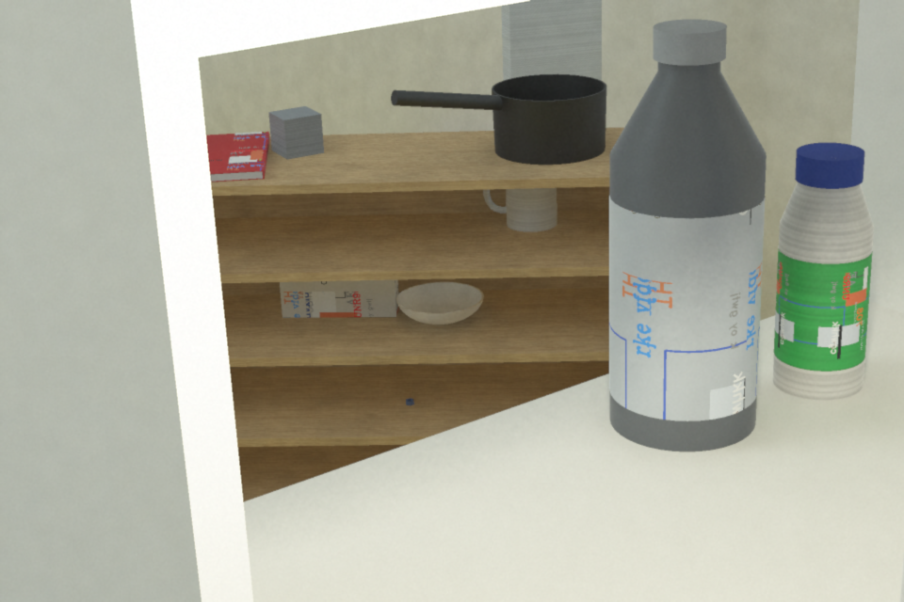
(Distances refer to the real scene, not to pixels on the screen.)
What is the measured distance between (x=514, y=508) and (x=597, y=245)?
5.353 feet

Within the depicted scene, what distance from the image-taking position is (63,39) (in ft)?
0.881

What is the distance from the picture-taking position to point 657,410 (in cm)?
64.6

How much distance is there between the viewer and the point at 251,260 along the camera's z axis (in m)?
2.223

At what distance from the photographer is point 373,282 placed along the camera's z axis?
2326 mm

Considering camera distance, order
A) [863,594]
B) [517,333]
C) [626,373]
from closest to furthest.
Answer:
[863,594]
[626,373]
[517,333]

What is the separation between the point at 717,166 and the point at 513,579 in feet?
0.611

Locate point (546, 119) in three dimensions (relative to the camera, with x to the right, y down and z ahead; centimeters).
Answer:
(13.5, -25.9, 213.0)

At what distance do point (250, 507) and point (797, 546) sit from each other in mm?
222

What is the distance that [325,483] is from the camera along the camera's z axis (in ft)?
2.088

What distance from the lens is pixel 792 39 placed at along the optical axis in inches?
119.44

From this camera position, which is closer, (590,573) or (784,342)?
(590,573)

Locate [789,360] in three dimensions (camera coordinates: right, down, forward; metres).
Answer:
(0.157, 0.028, 0.693)

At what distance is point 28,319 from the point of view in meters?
0.328

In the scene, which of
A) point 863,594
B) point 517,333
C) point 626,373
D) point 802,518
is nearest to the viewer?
point 863,594

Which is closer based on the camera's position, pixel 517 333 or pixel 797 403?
pixel 797 403

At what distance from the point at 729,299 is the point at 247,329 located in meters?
1.750

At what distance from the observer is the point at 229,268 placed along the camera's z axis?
2.192 meters

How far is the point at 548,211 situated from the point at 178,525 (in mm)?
2026

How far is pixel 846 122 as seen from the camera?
299.3 cm

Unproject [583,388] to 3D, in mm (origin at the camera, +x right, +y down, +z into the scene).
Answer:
(63, 42, 715)

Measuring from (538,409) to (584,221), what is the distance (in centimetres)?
165.3

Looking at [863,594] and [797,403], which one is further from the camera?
[797,403]
